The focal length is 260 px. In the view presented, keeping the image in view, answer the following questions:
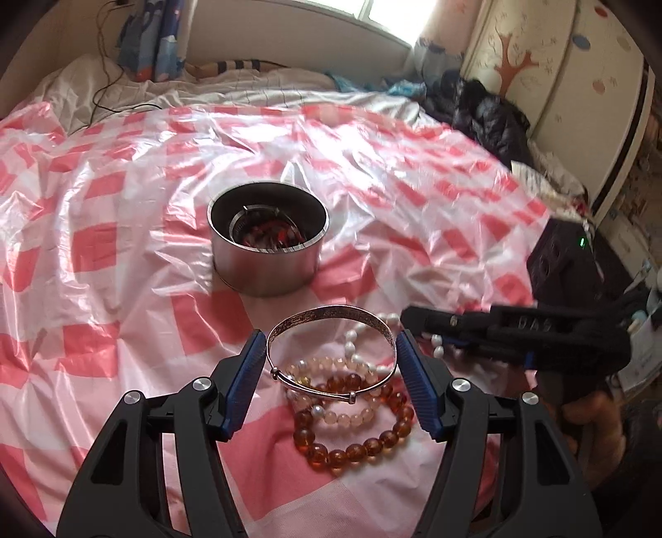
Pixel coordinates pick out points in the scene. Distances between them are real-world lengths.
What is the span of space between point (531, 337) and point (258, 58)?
121.3cm

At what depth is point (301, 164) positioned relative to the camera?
1.142ft

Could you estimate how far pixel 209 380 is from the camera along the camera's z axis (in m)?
0.070

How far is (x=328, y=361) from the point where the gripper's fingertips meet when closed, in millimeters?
44

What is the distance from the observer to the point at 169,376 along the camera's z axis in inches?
4.92

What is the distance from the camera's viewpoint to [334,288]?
0.209 metres

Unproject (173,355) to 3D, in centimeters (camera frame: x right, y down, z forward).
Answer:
(-10.0, 5.5, 13.5)

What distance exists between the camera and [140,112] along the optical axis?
0.406 m

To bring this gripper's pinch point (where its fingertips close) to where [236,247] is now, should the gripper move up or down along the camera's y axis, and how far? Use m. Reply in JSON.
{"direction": "up", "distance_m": 0.050}

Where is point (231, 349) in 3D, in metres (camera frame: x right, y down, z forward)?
(-0.063, 0.051, 0.151)

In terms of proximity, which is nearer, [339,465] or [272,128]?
[339,465]

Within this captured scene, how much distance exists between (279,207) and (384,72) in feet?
4.527

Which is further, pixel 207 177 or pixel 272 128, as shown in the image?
pixel 272 128

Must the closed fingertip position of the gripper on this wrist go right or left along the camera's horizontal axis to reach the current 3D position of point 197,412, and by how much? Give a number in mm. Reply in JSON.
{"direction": "left", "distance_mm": 36}

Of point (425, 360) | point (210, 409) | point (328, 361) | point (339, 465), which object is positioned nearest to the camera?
point (210, 409)

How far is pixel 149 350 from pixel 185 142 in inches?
14.41

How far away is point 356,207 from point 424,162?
351mm

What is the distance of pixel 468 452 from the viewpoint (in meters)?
0.042

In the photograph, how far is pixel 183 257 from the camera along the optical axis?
193 millimetres

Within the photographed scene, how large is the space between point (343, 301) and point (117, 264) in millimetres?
203

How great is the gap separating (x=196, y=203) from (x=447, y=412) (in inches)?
10.81

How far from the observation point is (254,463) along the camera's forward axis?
0.099 meters

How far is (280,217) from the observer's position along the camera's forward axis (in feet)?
0.767

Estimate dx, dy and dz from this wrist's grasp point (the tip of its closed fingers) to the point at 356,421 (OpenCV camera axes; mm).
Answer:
(17, 57, 4)

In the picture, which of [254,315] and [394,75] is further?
[394,75]

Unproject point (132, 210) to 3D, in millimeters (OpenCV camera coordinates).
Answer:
(-205, -61, 203)

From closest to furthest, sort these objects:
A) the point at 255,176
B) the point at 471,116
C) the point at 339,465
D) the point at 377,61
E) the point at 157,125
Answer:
the point at 339,465 < the point at 255,176 < the point at 157,125 < the point at 471,116 < the point at 377,61
